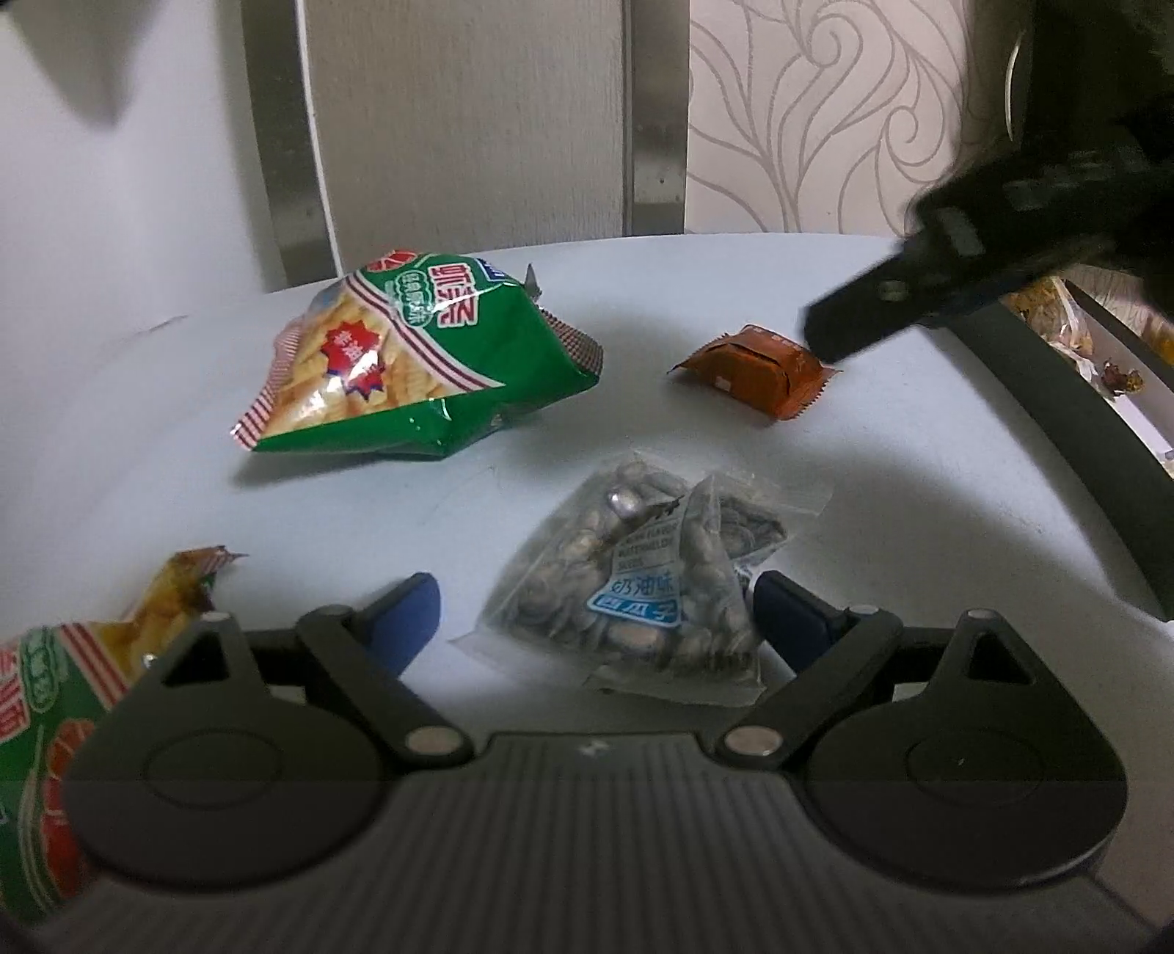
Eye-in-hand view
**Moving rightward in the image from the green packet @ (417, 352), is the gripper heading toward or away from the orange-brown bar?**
toward

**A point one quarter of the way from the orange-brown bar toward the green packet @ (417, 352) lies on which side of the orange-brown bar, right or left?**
left

